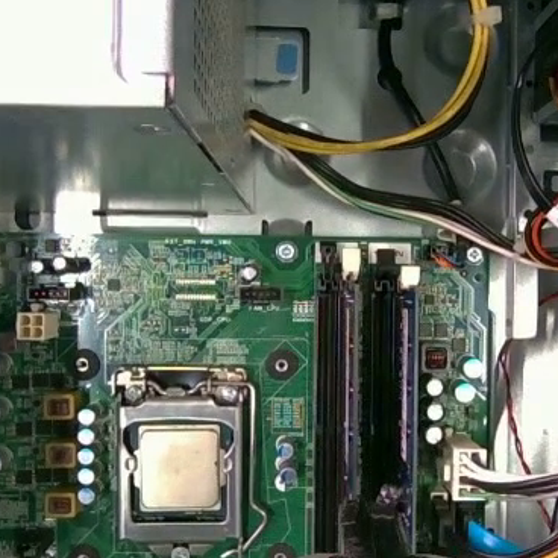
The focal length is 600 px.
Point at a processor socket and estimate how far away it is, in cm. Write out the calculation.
Pixel: (181, 466)
Endpoints: (178, 425), (178, 511)
Size in pixels = 511 - 425 = 86 px
Physical size ≈ 3.3 cm
Depth = focal length * physical size / size in pixels = 600 * 3.3 / 86 = 23.0 cm
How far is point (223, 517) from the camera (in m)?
0.227
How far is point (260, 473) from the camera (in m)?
0.231
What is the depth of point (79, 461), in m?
0.220
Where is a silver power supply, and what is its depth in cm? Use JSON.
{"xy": [17, 23], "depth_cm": 8.7}
